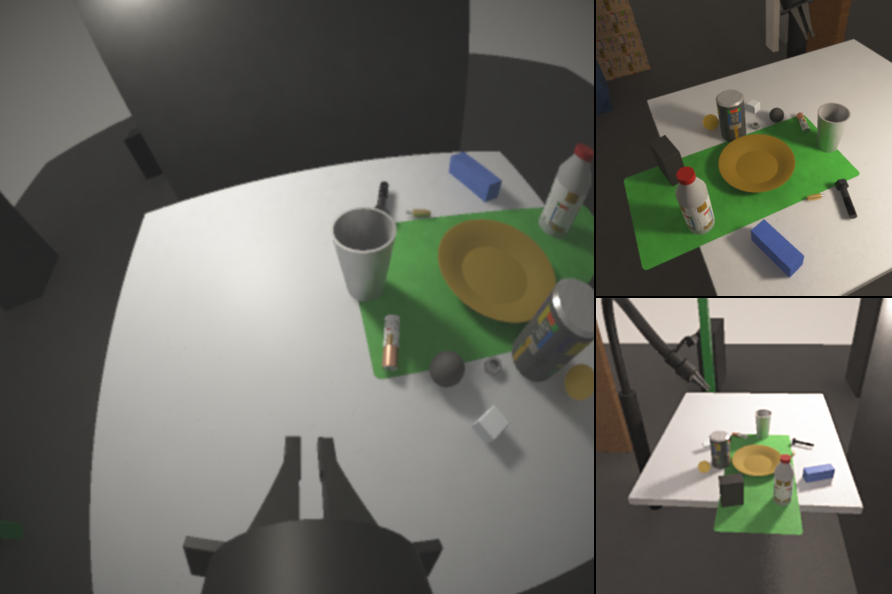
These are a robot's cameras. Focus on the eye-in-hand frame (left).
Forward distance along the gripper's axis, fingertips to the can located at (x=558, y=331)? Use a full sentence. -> In the gripper's forward direction, the gap from the tips to the can located at (x=558, y=331) measures 0.068 m.
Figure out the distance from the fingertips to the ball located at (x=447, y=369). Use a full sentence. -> Measured at the fingertips, my distance to the ball located at (x=447, y=369) is 0.197 m.
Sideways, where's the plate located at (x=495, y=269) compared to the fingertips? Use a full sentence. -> The TCP must translate sideways to align with the plate located at (x=495, y=269), by 0.266 m to the right.
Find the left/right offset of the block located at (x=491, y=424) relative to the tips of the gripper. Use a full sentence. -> I need to move sideways to line up with the block located at (x=491, y=424), and the move is 0.189 m to the right.
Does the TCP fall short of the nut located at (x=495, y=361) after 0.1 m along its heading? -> yep
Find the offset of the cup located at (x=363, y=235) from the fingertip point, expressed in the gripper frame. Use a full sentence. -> To touch the cup located at (x=363, y=235), the robot must shift its gripper 0.072 m to the right, 0.125 m up and 0.237 m forward.
